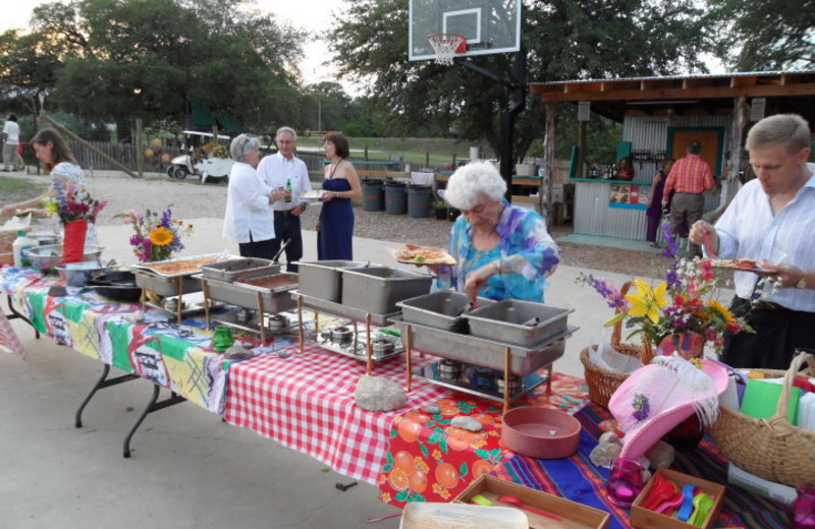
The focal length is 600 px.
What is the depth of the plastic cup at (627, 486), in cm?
137.4
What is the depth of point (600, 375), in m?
1.825
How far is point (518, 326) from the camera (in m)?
1.777
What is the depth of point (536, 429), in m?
1.610
